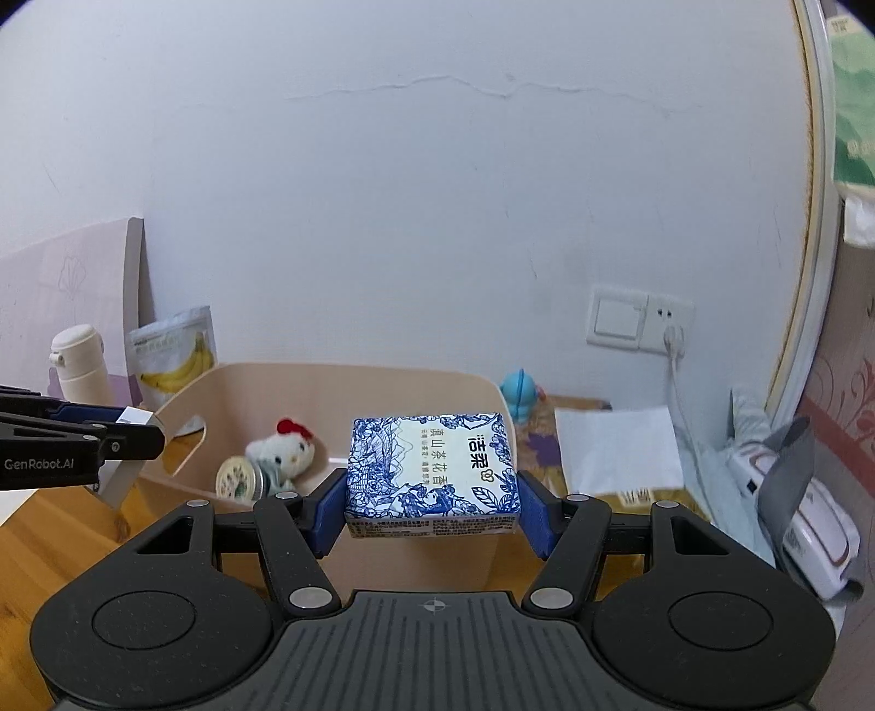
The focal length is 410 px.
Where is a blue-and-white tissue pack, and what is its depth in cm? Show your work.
Pixel: (432, 470)
Edges: (347, 479), (516, 472)
Size in the image = sqrt((516 - 347)**2 + (479 - 472)**2) = 169 px
True size ~ 5.5 cm
Distance from the camera = focal length * true size / size in the image = 410 * 5.5 / 169 = 13.3 cm
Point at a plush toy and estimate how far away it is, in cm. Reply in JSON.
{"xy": [285, 451], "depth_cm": 37.8}
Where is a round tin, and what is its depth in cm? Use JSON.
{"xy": [238, 480], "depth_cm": 32.5}
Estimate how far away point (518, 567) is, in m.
0.317
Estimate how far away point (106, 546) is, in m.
0.281
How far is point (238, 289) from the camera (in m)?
0.609
